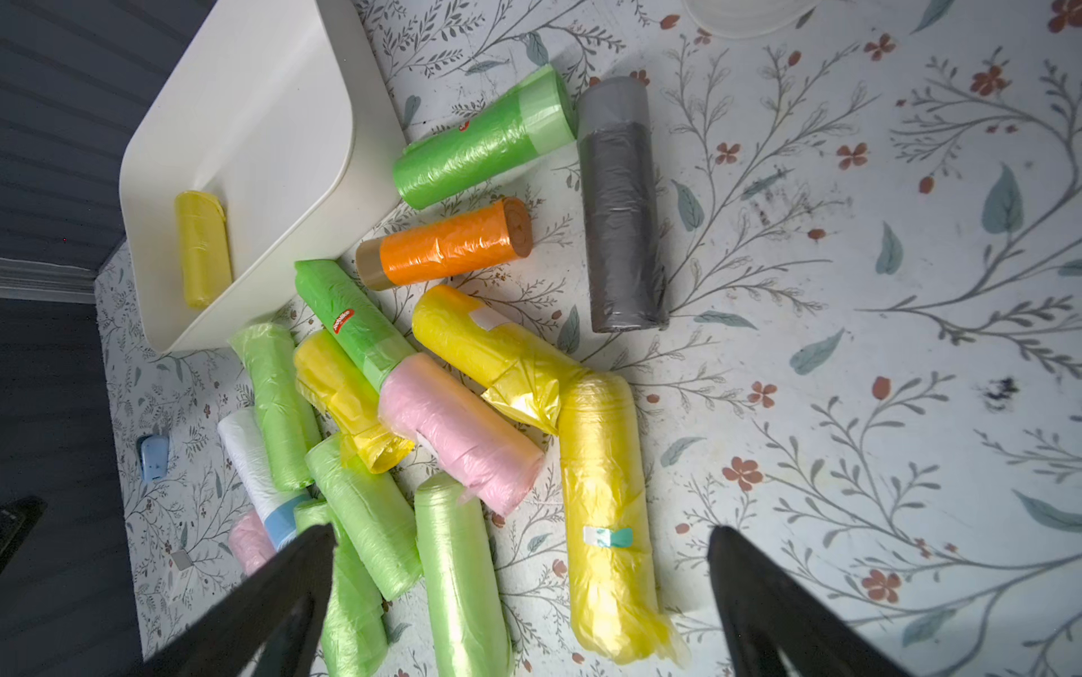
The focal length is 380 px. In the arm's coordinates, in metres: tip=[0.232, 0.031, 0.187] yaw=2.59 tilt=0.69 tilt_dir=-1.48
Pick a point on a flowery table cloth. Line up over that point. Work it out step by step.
Flowery table cloth: at (858, 391)
Spot straight below the gripper: (635, 440)
Offset right in the picture ≈ 0.115 m
Offset up in the picture ≈ 0.029 m
Picture right, in the arm's axes = (cos(yaw), sin(yaw)) = (cos(2.59), sin(2.59)) = (-0.852, 0.524)
Picture up, in the arm's axes = (-sin(yaw), cos(yaw)) = (-0.524, -0.852)
Move = offset right × picture right + offset up × picture up = 0.115 × (-0.852, 0.524) + 0.029 × (-0.524, -0.852) = (-0.113, 0.036) m
Goal = tip + move = (0.232, 0.031) + (-0.113, 0.036) = (0.119, 0.067) m
Distance to move = √((-0.113)² + 0.036²) = 0.119 m
Lined up to begin with (within 0.02 m)? 0.119 ≥ 0.02, so no
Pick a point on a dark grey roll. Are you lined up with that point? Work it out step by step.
Dark grey roll: at (625, 269)
Spot straight below the gripper: (635, 440)
Offset right in the picture ≈ -0.003 m
Offset up in the picture ≈ 0.095 m
Picture right, in the arm's axes = (cos(yaw), sin(yaw)) = (cos(2.59), sin(2.59)) = (-0.852, 0.524)
Picture up, in the arm's axes = (-sin(yaw), cos(yaw)) = (-0.524, -0.852)
Move = offset right × picture right + offset up × picture up = -0.003 × (-0.852, 0.524) + 0.095 × (-0.524, -0.852) = (-0.047, -0.083) m
Goal = tip + move = (0.232, 0.031) + (-0.047, -0.083) = (0.185, -0.052) m
Distance to move = √((-0.047)² + (-0.083)²) = 0.095 m
Lined up (within 0.02 m)? 0.095 ≥ 0.02, so no
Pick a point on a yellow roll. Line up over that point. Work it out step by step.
Yellow roll: at (332, 384)
Spot straight below the gripper: (635, 440)
Offset right in the picture ≈ -0.251 m
Offset up in the picture ≈ 0.024 m
Picture right, in the arm's axes = (cos(yaw), sin(yaw)) = (cos(2.59), sin(2.59)) = (-0.852, 0.524)
Picture up, in the arm's axes = (-sin(yaw), cos(yaw)) = (-0.524, -0.852)
Move = offset right × picture right + offset up × picture up = -0.251 × (-0.852, 0.524) + 0.024 × (-0.524, -0.852) = (0.201, -0.152) m
Goal = tip + move = (0.232, 0.031) + (0.201, -0.152) = (0.433, -0.121) m
Distance to move = √(0.201² + (-0.152)²) = 0.252 m
Lined up to begin with (within 0.02 m)? 0.252 ≥ 0.02, so no
